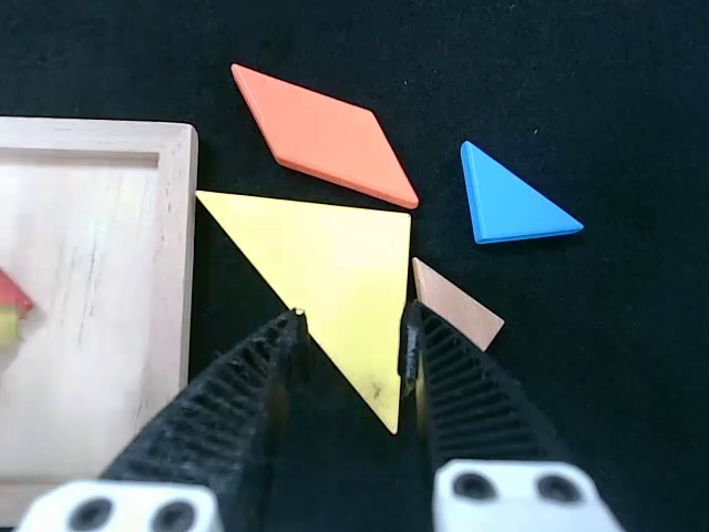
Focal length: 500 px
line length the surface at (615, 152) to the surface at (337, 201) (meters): 0.100
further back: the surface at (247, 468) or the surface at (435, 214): surface at (435, 214)
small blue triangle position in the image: (509, 204)
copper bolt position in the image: Not in this picture
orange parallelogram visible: True
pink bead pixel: Pink bead not found
